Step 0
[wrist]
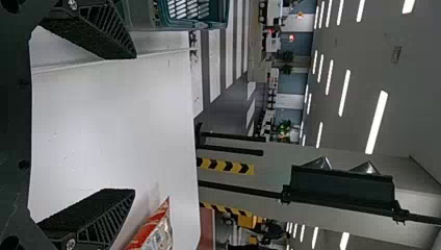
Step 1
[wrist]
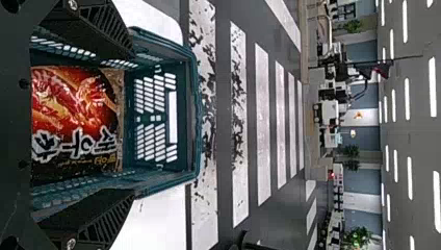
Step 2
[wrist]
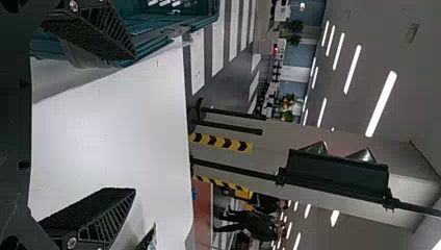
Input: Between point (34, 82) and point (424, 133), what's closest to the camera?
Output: point (34, 82)
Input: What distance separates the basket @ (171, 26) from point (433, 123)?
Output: 3.26m
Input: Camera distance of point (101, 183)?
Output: 0.43m
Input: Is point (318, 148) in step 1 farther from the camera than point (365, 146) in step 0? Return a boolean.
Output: true
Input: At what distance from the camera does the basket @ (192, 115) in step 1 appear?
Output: 0.36m
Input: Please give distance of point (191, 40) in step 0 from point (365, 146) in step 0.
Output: 3.82m
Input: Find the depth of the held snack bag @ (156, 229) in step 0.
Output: 0.51m
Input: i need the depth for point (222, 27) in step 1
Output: 2.31m
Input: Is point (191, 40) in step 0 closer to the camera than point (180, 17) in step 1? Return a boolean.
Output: false
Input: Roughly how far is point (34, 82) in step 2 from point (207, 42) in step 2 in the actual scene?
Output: 2.82m
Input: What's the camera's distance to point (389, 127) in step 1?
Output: 9.66m
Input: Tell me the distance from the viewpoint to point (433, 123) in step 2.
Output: 2.48m
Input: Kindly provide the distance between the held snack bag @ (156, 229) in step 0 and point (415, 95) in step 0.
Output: 3.59m
